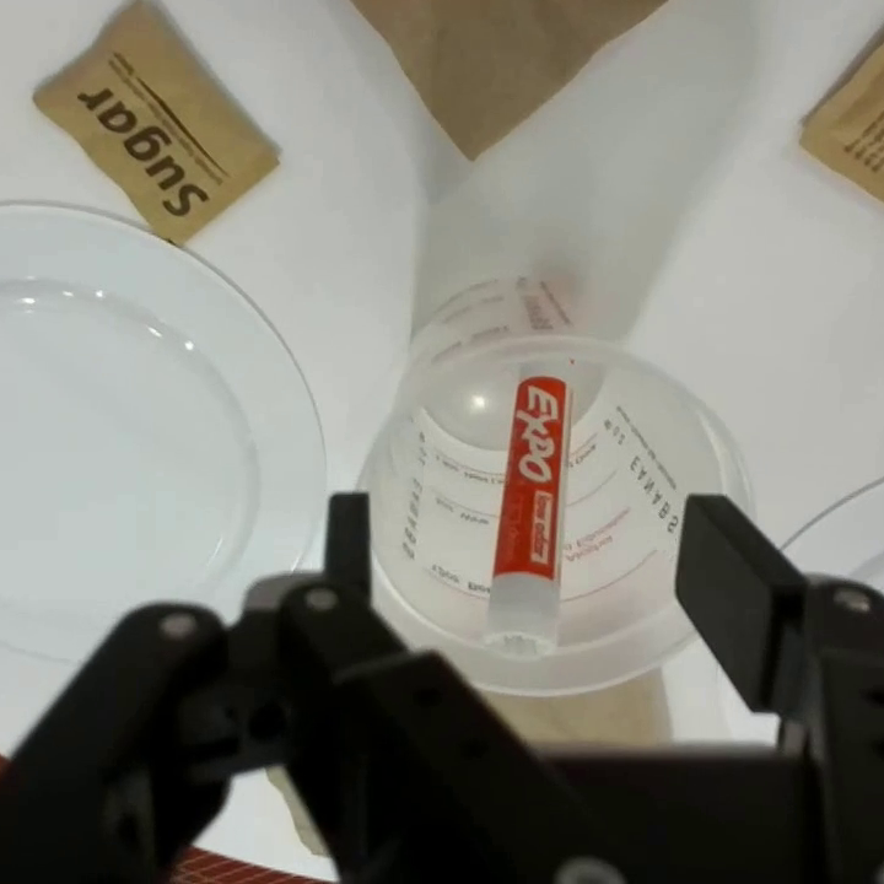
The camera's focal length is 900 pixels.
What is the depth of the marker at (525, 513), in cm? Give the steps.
Physical span ≈ 1.5 cm
Opposite edges: (501, 511), (560, 518)
Apparent span = √((560 - 501)² + (518 - 511)²) = 59 px
Depth = focal length × physical span / apparent span = 900 × 1.5 / 59 = 22.9 cm
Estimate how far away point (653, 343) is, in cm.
30.0
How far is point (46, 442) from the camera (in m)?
0.324
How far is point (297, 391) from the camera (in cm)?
31.2
